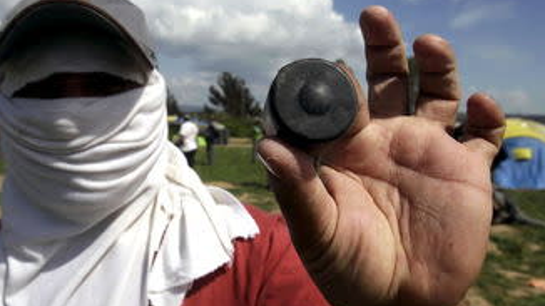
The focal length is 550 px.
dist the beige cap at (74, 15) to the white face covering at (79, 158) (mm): 178
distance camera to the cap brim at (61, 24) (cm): 69.5
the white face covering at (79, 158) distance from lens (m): 0.653
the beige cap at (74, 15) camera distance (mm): 675
